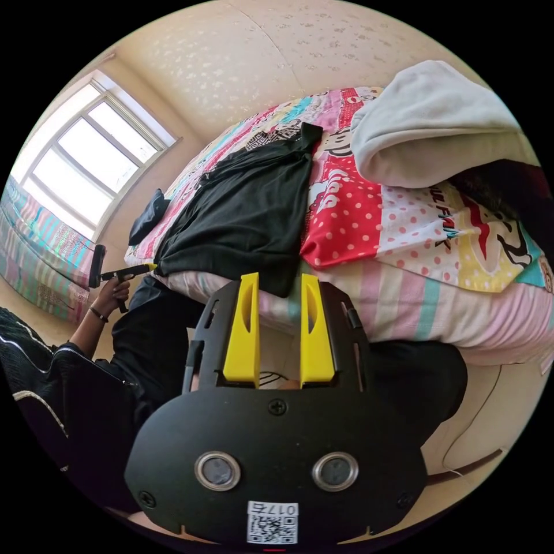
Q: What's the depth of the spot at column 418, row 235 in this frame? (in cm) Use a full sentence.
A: The distance from the camera to the spot at column 418, row 235 is 12.7cm.
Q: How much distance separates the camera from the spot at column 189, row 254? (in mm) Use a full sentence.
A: The z-distance from the camera to the spot at column 189, row 254 is 307mm.
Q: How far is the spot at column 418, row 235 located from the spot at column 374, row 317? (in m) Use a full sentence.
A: Between the spot at column 418, row 235 and the spot at column 374, row 317, the distance is 0.103m.
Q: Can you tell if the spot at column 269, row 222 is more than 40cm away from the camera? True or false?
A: false
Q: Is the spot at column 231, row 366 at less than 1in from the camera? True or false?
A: false
